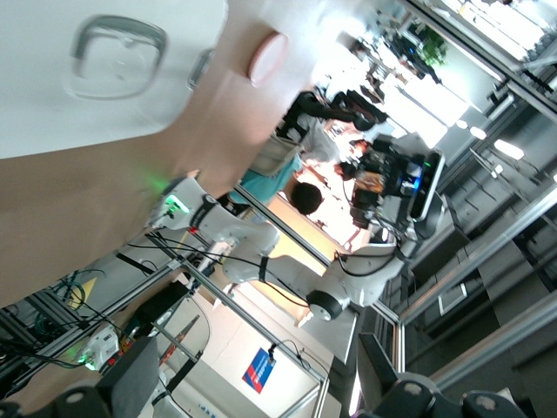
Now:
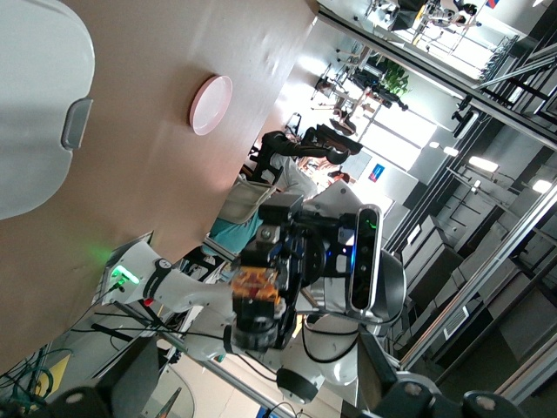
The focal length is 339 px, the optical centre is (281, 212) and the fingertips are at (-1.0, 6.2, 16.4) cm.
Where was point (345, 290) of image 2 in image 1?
[400, 208]
